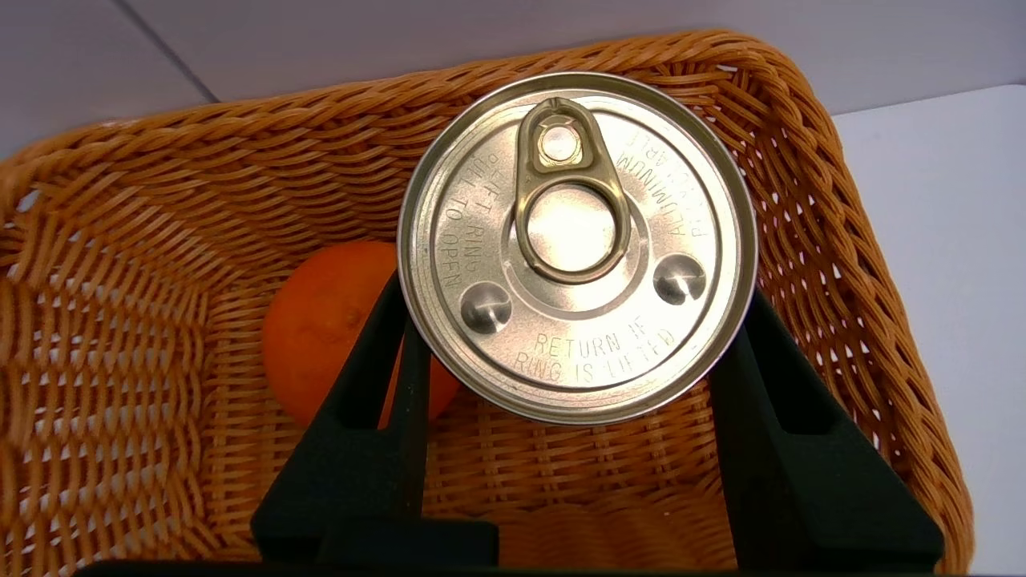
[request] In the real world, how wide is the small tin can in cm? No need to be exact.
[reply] Around 7 cm, I'd say.
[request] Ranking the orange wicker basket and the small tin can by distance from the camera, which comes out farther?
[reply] The more distant is the orange wicker basket.
